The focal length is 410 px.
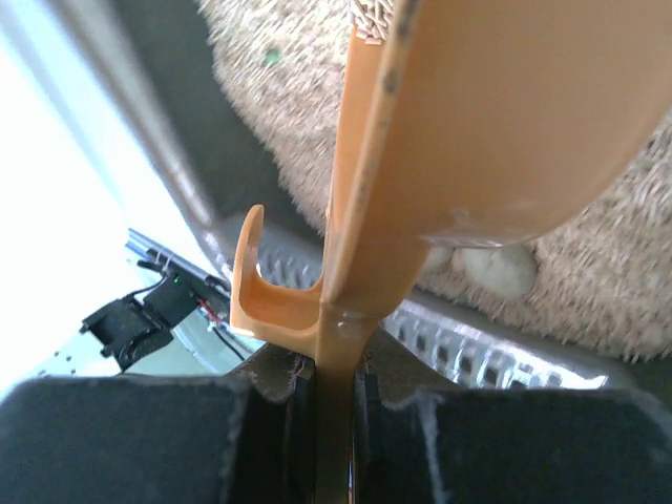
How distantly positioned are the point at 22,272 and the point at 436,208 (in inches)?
34.12

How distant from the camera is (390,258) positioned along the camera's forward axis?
0.08 metres

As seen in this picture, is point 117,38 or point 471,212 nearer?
point 471,212

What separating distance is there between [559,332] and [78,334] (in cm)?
55.9

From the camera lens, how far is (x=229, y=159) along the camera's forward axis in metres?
0.23

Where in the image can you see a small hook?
(253, 282)

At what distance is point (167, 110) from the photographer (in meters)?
0.20

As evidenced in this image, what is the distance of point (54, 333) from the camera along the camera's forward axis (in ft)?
2.60

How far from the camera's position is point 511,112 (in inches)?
2.58

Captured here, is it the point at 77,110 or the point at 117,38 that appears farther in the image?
the point at 77,110

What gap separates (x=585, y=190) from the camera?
75mm

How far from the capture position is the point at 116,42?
168mm

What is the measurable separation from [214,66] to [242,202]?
0.08m

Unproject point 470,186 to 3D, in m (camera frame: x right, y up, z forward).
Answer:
(0.024, 0.012, 0.073)

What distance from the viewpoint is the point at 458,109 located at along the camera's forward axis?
0.213ft

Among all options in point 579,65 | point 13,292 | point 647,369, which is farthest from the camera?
point 13,292

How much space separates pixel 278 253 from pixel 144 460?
17.6cm

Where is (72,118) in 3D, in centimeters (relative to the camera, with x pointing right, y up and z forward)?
(-17.0, 8.5, 25.8)
